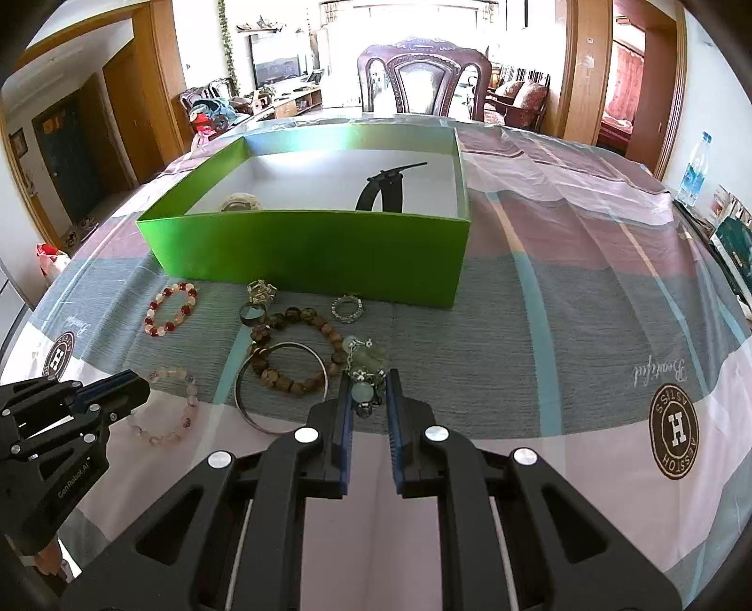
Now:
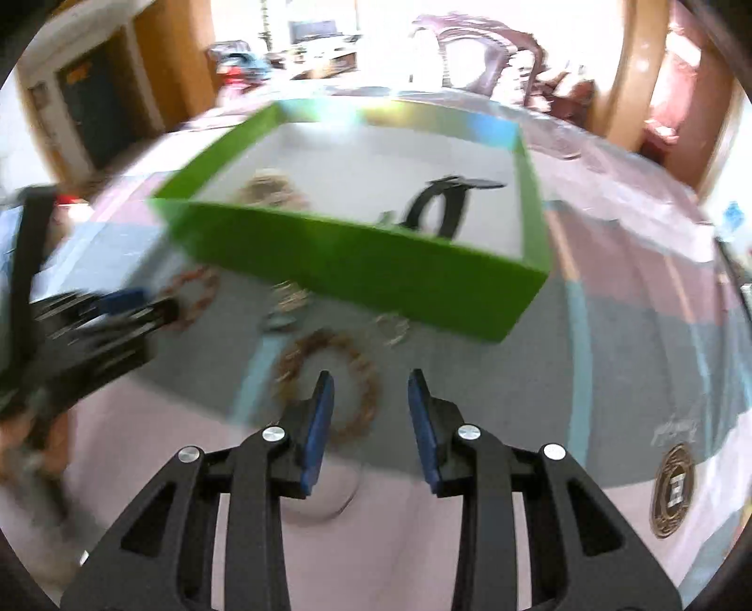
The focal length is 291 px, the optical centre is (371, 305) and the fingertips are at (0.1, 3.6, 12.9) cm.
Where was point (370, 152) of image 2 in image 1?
[329, 175]
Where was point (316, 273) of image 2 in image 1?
[280, 266]
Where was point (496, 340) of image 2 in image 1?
[447, 306]
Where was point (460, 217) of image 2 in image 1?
[401, 203]
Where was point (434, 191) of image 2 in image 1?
[375, 187]
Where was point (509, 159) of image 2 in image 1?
[448, 159]
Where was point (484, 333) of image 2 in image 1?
[435, 301]
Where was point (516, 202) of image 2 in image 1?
[454, 188]
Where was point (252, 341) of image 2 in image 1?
[229, 335]
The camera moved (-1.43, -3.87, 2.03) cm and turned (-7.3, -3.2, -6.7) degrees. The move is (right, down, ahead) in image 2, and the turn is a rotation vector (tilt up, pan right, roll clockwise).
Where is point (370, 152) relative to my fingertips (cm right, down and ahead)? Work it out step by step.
In image 1: (329, 175)
Lens distortion: large, but it mostly cancels out here
Corrected for the turn = (329, 175) rotated by (7.3, 3.2, 6.7) degrees = (362, 125)
Disparity in y = 125 − 152 = -27 px
Pixels from centre = 125 − 305 = -180 px
Depth = (focal length × move down − pixels from centre × move ahead) ÷ disparity = (291 × (-3.87) − (-180) × 2.03) ÷ (-27) = (-1126.17 − (-365.4)) ÷ (-27) = -760.77 ÷ (-27) = 28.2 cm
Right of the camera ≈ -0.1 cm
Down from the camera ≈ -16.5 cm
Offset = (right, down, depth) − fingertips = (-0.1, -16.5, 28.2) − (0.1, 3.6, 12.9) = (-0.2, -20.1, 15.3) cm
Between the fingers? no
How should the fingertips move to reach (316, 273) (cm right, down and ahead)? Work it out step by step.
In image 1: (280, 266)
Lens distortion: small
Corrected for the turn = (280, 266) rotated by (7.3, 3.2, 6.7) degrees = (303, 219)
Disparity in y = 219 − 273 = -54 px
Pixels from centre = 219 − 305 = -86 px
Depth = (focal length × move down − pixels from centre × move ahead) ÷ disparity = (291 × (-3.87) − (-86) × 2.03) ÷ (-54) = (-1126.17 − (-174.58)) ÷ (-54) = -951.59 ÷ (-54) = 17.6 cm
Right of the camera = (x − centre x) × depth ÷ focal length = (316 − 371) × 17.6 ÷ 291 = -3.3 cm
Down from the camera = (y − centre y) × depth ÷ focal length = (273 − 305) × 17.6 ÷ 291 = -1.9 cm
Offset = (right, down, depth) − fingertips = (-3.3, -1.9, 17.6) − (0.1, 3.6, 12.9) = (-3.4, -5.5, 4.7) cm
Between the fingers? no
